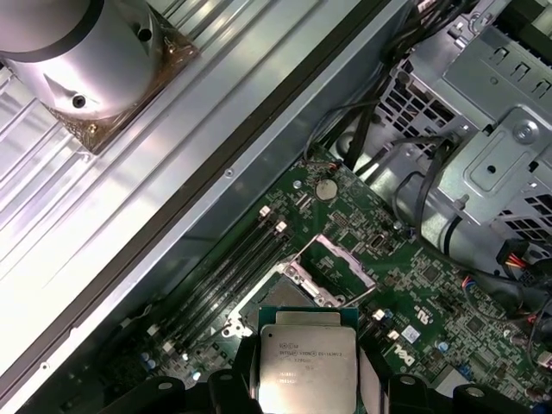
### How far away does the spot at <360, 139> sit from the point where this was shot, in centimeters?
34.0 cm or so.

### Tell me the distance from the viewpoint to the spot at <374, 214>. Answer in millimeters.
I'd estimate 322 mm.

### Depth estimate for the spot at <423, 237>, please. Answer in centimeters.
It's 30.6 cm away.

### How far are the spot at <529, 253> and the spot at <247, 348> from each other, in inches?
I get 11.4 in.

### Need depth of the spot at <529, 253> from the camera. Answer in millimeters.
About 302 mm from the camera.

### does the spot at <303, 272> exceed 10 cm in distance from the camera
Yes

